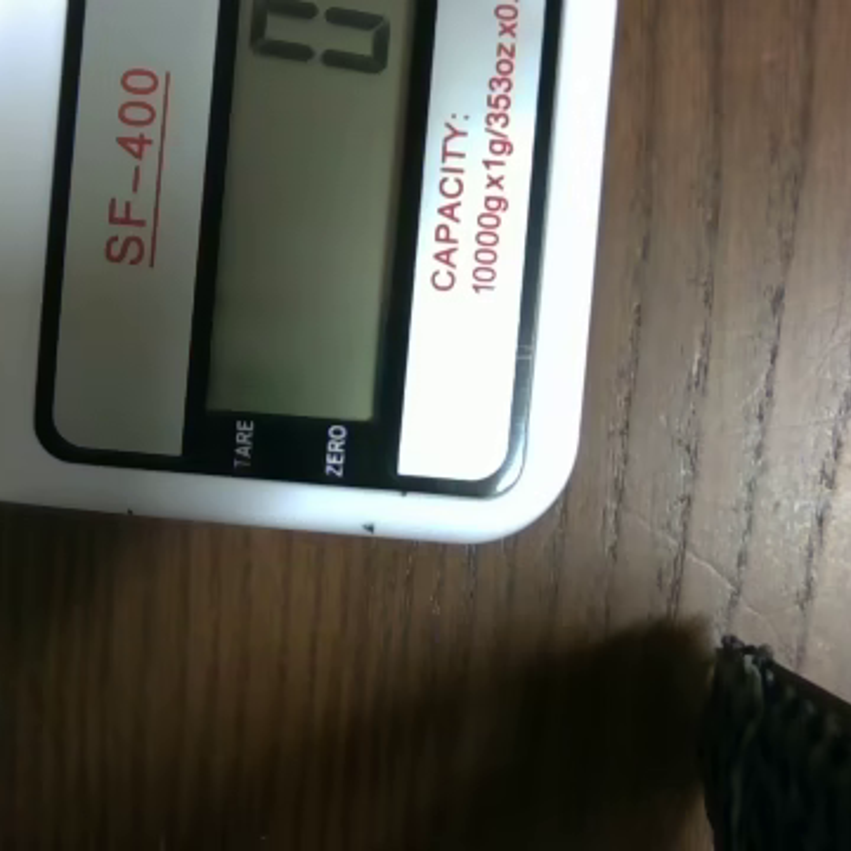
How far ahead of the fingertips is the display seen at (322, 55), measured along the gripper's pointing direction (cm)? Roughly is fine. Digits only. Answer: 3
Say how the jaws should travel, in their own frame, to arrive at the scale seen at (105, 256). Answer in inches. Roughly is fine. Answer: left: 1; up: 2; forward: 1
